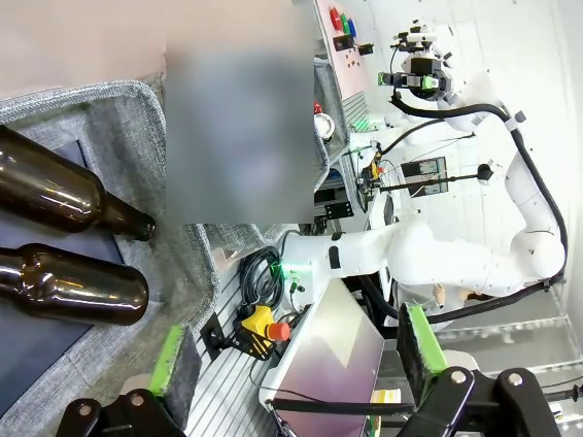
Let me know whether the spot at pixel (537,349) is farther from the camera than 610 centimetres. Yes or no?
No.
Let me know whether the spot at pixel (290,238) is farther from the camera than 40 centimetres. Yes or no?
Yes.
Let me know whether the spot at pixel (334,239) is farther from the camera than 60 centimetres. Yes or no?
Yes.
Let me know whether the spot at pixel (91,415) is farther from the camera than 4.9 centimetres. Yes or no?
Yes.
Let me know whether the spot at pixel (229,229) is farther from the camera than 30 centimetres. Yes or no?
Yes.
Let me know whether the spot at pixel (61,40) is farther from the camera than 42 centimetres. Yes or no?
No.
